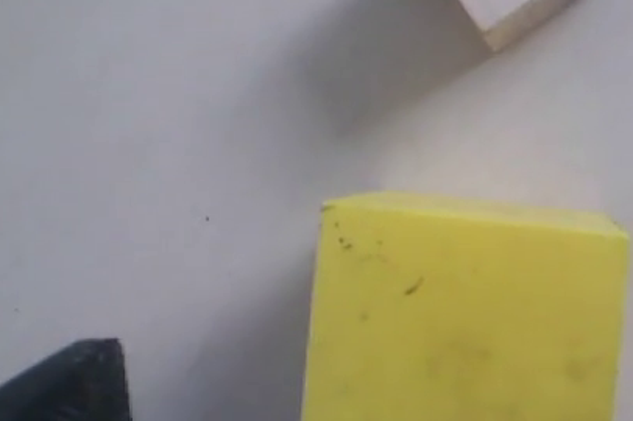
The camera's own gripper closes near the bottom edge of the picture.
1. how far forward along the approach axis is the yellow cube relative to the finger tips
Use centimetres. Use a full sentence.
Depth-wise, along the approach, the yellow cube lies in front of the fingers by 2.5 cm.
